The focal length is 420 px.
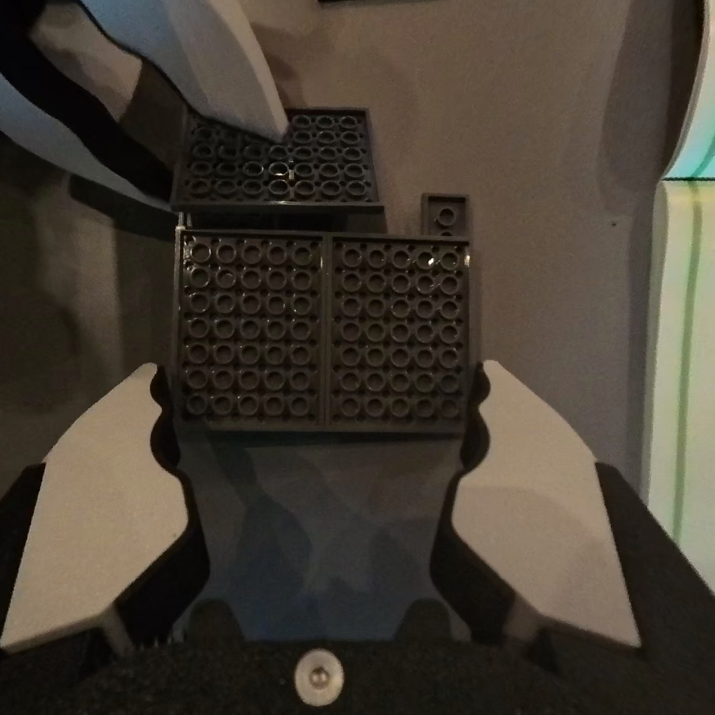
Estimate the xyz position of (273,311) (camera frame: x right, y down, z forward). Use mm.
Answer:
(-27, -14, 131)

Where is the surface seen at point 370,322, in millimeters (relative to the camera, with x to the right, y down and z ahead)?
(3, -11, 135)

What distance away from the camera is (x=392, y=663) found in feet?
0.160

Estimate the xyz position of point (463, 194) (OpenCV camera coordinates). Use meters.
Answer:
(0.034, -0.054, 0.147)

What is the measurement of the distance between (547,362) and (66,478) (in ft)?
0.459

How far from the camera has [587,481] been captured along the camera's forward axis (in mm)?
84

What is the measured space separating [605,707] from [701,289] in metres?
0.134

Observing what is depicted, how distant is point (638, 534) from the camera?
74mm

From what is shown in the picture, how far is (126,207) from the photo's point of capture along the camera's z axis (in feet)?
0.518

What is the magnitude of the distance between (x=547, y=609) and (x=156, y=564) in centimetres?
5.9

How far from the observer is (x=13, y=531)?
0.210 ft

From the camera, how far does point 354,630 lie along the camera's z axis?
0.450ft

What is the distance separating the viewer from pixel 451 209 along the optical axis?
146mm

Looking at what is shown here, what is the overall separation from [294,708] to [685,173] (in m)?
0.176

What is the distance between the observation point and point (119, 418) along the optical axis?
0.302ft

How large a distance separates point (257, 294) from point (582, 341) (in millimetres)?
108

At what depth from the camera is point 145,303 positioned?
15.3cm

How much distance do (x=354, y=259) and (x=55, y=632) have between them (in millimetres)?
118
